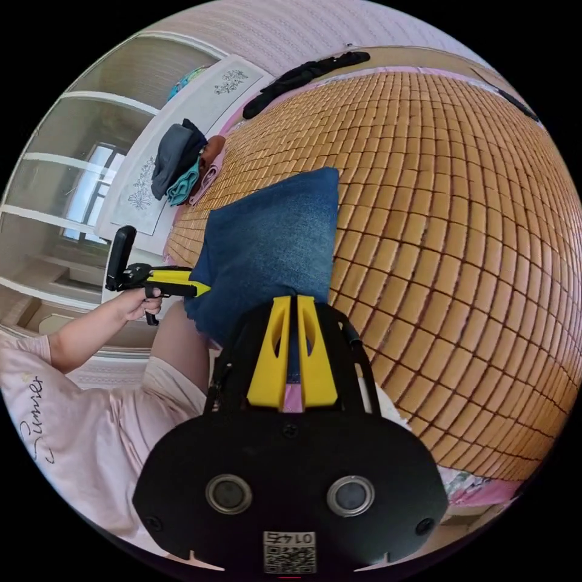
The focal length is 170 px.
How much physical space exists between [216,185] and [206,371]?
28.83 inches

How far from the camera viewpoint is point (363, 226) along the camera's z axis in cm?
21.0

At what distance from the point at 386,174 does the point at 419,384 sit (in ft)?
0.944

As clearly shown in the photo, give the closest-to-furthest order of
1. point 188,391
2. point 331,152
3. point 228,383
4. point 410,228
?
1. point 228,383
2. point 410,228
3. point 331,152
4. point 188,391

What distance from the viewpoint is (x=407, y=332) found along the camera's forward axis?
160 mm

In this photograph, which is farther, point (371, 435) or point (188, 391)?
point (188, 391)

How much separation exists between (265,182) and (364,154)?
0.251 meters

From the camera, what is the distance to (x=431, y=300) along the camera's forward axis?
14.8 cm

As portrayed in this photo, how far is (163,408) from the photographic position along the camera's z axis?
29.3 cm

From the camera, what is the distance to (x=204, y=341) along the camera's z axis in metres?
0.531

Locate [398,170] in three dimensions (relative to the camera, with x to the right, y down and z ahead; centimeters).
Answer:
(16.3, -19.2, 18.5)

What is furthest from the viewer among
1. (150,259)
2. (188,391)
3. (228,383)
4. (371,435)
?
(150,259)

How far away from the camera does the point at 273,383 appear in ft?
0.210

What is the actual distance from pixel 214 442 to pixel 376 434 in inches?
2.03

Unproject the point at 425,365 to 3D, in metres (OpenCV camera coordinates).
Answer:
(0.144, 0.074, 0.140)

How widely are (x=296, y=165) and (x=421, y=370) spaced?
0.436 metres

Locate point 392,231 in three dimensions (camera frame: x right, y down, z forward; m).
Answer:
(0.128, -0.082, 0.185)

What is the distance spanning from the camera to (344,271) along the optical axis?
0.713 feet

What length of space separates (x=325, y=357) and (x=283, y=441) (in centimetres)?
4.2

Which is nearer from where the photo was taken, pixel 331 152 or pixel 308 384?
pixel 308 384

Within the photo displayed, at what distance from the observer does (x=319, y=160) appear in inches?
11.14

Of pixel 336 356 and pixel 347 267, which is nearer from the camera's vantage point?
pixel 336 356

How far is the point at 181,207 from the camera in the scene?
938 mm
